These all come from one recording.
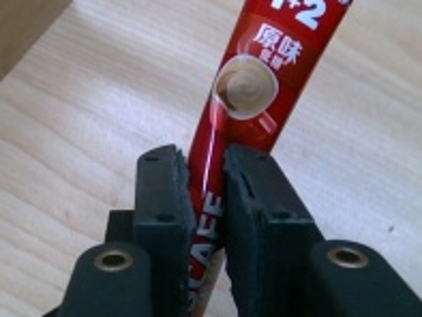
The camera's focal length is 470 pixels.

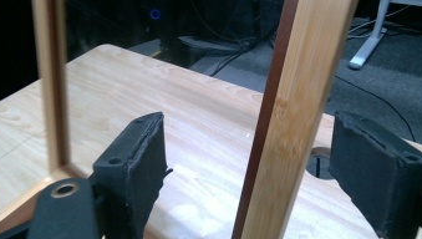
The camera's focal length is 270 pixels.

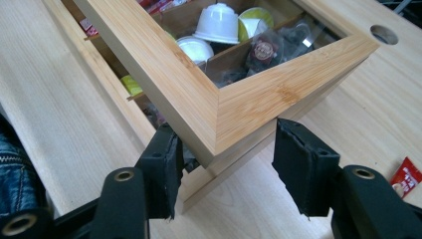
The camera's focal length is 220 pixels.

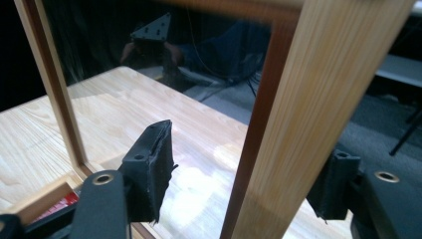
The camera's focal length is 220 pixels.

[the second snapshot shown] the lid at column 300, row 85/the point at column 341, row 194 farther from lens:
the point at column 341, row 194
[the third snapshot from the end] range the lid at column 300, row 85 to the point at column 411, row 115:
138 centimetres
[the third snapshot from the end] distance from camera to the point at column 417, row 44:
155 centimetres
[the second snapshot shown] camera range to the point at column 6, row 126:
46 centimetres
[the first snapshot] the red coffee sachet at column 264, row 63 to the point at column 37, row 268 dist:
10 centimetres
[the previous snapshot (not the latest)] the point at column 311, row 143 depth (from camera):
8 centimetres
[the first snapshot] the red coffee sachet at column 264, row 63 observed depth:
10 centimetres
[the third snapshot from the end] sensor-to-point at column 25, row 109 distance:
49 centimetres
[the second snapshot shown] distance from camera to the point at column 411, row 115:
117 centimetres
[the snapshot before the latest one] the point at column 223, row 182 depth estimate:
21 centimetres
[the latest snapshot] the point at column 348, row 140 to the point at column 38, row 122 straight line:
151 centimetres
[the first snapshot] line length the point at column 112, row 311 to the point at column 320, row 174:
13 centimetres
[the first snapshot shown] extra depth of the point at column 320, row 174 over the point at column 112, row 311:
12 centimetres
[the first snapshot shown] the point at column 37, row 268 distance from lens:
15 centimetres
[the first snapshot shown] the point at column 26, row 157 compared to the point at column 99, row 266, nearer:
the point at column 99, row 266
